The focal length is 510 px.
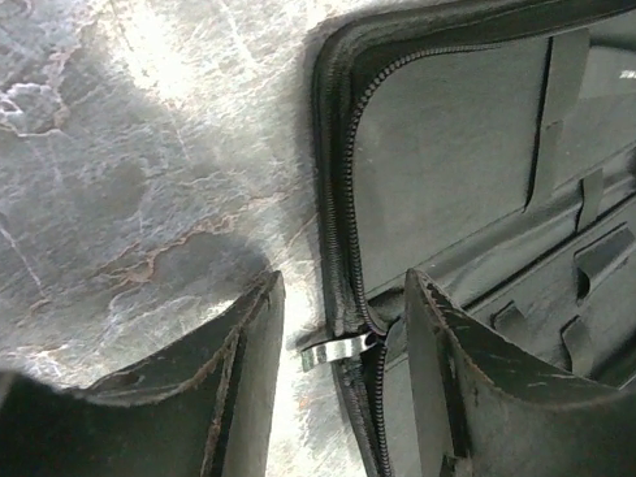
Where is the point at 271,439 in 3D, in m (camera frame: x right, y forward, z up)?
(-0.017, 0.189, -0.073)

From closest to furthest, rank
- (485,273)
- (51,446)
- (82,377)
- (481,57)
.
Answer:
(51,446), (82,377), (481,57), (485,273)

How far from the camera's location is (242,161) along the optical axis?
0.129 meters

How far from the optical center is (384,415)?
7.49 inches

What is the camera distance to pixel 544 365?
80mm

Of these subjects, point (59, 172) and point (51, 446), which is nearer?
point (51, 446)

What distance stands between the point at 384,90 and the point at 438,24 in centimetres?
2.5

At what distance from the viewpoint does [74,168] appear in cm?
10.6

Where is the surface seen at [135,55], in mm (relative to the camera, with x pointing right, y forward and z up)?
(-37, 103, 37)

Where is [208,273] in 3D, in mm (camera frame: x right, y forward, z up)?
(-29, 138, -9)

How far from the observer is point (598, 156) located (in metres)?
0.232

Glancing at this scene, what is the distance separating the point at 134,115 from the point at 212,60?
0.021m

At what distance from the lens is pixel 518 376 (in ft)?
0.240

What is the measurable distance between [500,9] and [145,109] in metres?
0.108

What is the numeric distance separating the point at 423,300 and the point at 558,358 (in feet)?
0.594

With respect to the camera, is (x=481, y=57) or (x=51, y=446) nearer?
(x=51, y=446)

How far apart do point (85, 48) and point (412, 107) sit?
0.086 m

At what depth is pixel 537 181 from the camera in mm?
205

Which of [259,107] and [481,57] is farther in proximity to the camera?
[481,57]

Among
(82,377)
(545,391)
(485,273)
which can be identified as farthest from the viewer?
(485,273)

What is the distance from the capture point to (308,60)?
5.00 inches

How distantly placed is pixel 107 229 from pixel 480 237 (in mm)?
139

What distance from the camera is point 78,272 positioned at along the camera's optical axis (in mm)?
117
